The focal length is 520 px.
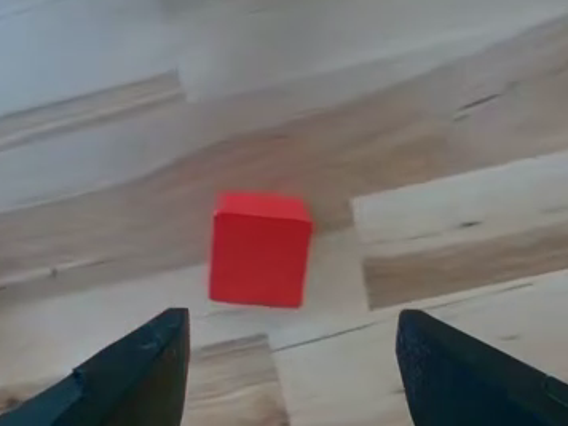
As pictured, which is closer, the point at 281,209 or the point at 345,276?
the point at 281,209

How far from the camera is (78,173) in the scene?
173mm

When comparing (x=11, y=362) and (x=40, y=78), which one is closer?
(x=40, y=78)

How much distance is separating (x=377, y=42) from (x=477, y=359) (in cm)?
11.6

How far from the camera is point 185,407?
0.648ft

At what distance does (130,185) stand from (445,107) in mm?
108

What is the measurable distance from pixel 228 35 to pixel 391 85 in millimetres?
54

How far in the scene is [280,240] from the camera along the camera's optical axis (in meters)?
0.155

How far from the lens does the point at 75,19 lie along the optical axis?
16.1cm

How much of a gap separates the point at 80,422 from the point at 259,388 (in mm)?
145

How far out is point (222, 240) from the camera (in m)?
0.154

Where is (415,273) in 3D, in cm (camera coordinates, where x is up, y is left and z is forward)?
(-2.2, -4.7, 18.9)

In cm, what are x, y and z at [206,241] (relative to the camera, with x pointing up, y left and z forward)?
(-1.0, 2.7, 18.1)

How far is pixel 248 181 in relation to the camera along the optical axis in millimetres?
177

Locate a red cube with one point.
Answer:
(262, 249)

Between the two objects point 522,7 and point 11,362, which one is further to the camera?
point 11,362

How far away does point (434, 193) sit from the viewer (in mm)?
182

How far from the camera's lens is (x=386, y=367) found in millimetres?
198
